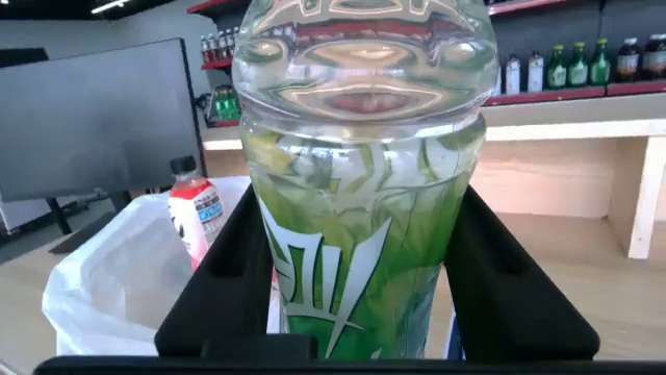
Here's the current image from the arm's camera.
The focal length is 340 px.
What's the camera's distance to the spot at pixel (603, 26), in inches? That's 57.0 in.
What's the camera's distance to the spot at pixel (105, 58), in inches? That's 26.0 in.
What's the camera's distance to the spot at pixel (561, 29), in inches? That's 59.7 in.
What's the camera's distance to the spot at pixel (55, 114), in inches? That's 27.9 in.
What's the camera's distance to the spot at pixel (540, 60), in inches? That's 58.6 in.
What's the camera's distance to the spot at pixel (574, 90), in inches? That's 56.5 in.
